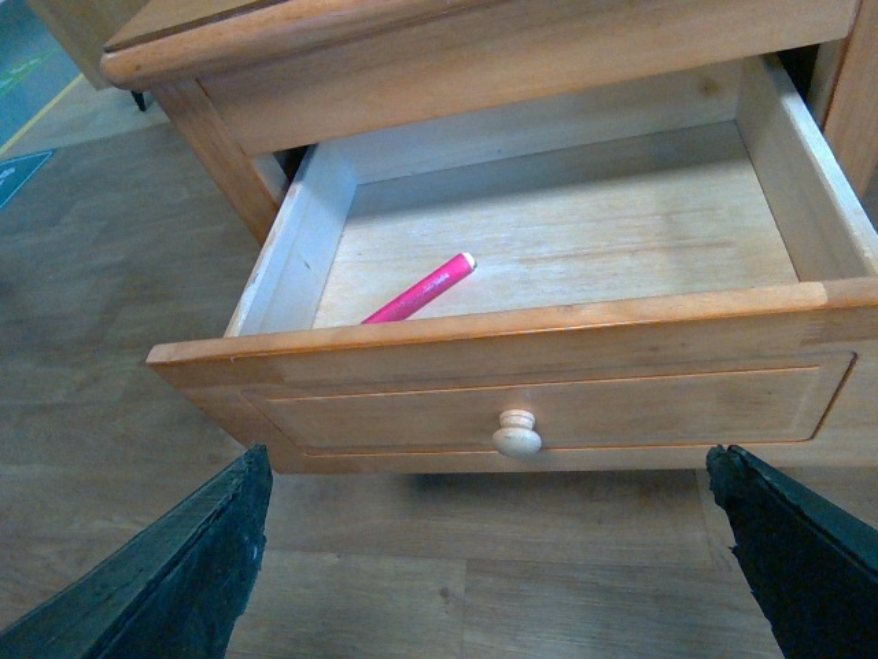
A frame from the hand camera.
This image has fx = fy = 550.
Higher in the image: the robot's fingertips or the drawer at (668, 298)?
In the image, the drawer at (668, 298) appears higher than the robot's fingertips.
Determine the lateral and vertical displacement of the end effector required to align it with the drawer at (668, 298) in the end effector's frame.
You'd move 8.2 cm to the right and 2.5 cm down.
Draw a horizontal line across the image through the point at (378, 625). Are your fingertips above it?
Yes.
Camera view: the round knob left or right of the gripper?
Right!
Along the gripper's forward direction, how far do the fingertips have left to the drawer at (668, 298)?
Looks like 11.8 cm.
